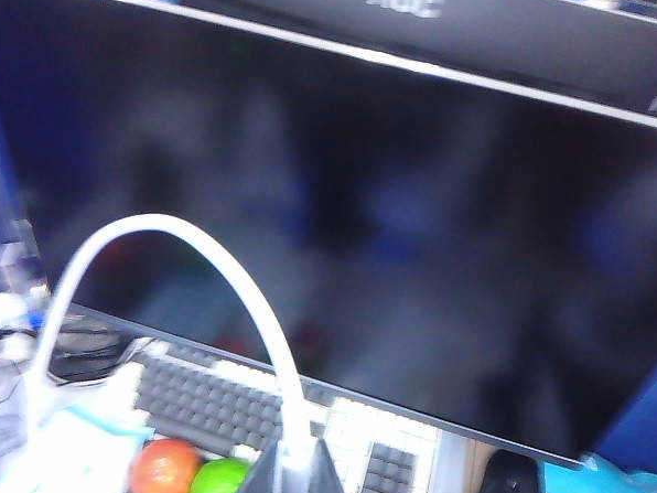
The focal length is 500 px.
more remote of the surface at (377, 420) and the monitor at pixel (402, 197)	the surface at (377, 420)
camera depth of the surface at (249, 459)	61.5 cm
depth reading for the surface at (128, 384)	67.4 cm
